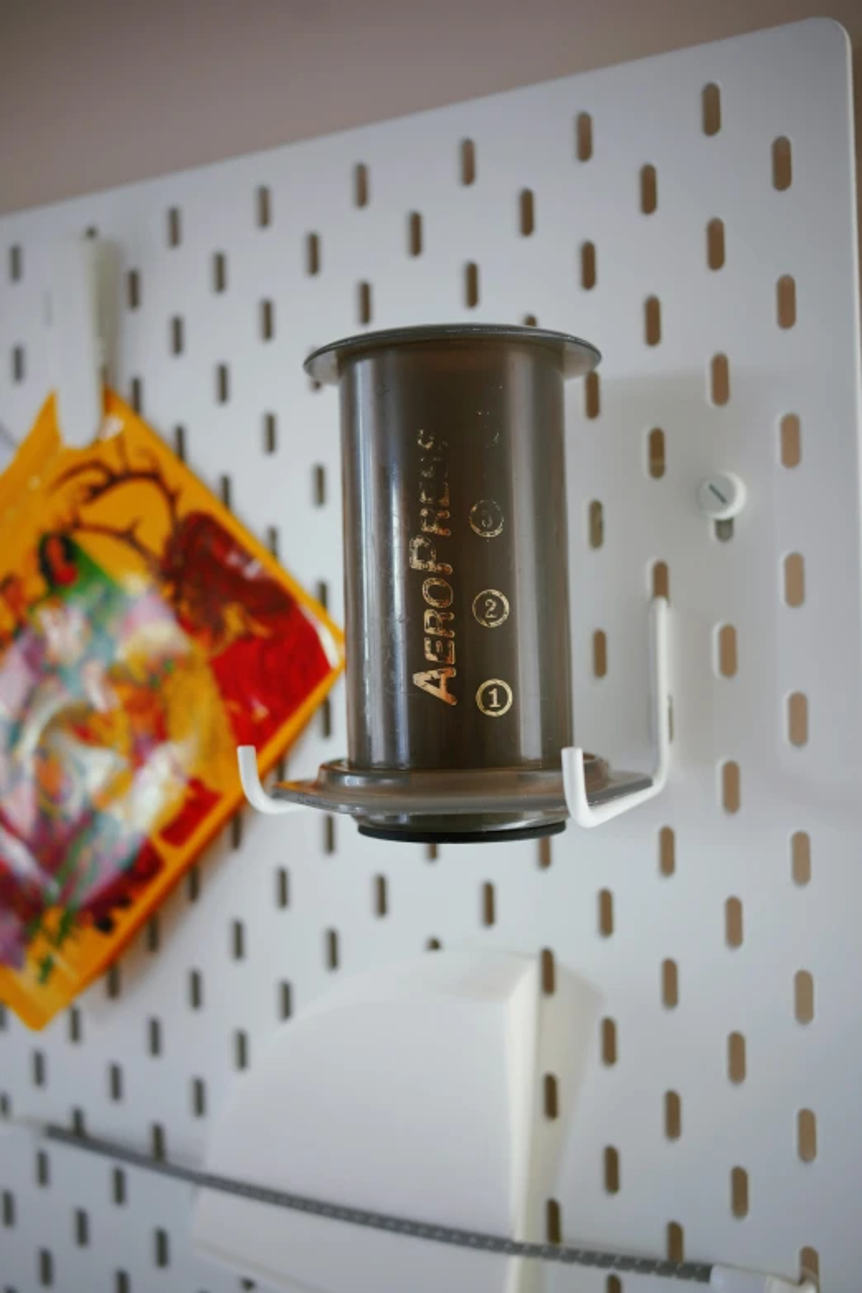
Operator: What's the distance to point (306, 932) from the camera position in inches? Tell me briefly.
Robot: About 23.1 inches.
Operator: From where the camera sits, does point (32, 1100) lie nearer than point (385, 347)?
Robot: No.
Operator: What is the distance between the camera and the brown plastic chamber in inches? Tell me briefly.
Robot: Close to 18.2 inches.
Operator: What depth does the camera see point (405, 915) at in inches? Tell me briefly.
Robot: Close to 22.5 inches.
